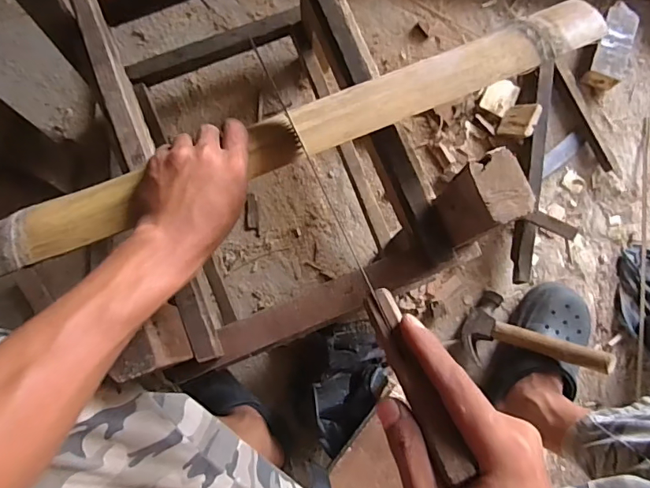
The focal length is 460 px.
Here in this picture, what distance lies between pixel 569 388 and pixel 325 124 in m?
0.549

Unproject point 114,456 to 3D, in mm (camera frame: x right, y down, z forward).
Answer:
(-168, 170, 366)

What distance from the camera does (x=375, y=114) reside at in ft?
1.337

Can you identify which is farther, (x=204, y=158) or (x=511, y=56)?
(x=511, y=56)

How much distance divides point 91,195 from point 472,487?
1.185ft

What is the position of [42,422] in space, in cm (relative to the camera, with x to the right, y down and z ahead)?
(-16.0, 10.1, 26.0)

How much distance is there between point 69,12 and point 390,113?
37.8cm

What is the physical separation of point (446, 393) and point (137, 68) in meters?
0.694

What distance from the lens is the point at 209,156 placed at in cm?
36.7

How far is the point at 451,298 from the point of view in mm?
786

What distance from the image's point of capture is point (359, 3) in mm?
875

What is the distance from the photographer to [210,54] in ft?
2.540

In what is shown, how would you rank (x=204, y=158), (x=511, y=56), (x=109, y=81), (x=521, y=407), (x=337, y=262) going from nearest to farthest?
(x=204, y=158)
(x=511, y=56)
(x=109, y=81)
(x=521, y=407)
(x=337, y=262)

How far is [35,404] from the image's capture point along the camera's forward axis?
25.7cm

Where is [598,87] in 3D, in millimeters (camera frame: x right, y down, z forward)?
(486, -277, 834)

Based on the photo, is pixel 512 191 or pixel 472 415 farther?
pixel 512 191

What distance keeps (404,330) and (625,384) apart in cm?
75.1

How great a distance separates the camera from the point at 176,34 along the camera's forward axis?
0.861 meters

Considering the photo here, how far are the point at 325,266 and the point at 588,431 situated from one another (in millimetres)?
438

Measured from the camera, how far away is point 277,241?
80.1cm

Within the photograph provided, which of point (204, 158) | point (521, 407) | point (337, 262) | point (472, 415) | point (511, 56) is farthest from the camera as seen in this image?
point (337, 262)

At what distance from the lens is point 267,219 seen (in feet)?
2.642

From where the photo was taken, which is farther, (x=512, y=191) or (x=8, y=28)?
(x=8, y=28)
